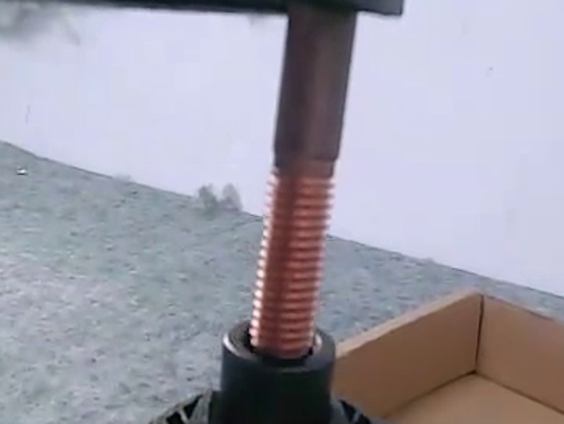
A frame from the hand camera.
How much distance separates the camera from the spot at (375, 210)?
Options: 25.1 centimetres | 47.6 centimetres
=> 47.6 centimetres
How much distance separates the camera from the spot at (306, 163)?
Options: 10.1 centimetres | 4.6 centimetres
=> 10.1 centimetres
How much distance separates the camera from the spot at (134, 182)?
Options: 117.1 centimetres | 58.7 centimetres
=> 58.7 centimetres
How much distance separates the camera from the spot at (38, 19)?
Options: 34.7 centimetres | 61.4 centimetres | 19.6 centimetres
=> 61.4 centimetres
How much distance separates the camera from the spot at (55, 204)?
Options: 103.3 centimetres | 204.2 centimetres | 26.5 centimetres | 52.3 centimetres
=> 52.3 centimetres
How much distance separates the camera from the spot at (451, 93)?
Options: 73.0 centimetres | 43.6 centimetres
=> 43.6 centimetres
